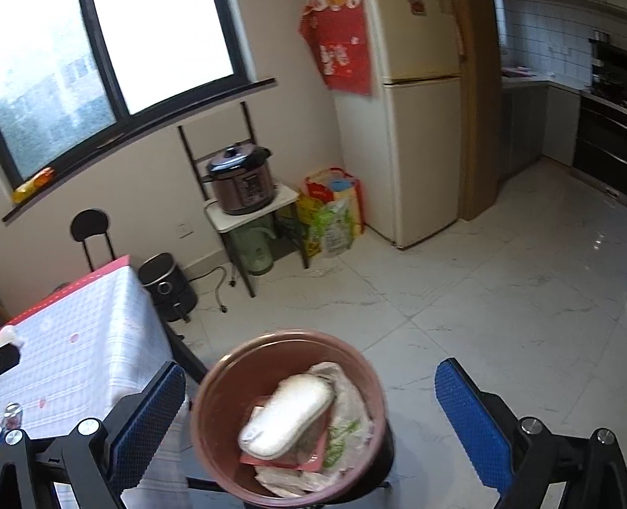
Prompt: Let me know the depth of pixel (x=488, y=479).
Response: Approximately 59 millimetres.

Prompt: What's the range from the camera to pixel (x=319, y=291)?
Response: The camera is 1486 millimetres from pixel (x=319, y=291).

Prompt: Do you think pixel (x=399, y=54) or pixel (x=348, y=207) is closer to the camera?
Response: Pixel (x=399, y=54) is nearer the lens.

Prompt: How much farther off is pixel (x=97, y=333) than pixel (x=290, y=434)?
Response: 115 millimetres farther.

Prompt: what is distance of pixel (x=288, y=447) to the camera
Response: That's 355 millimetres.

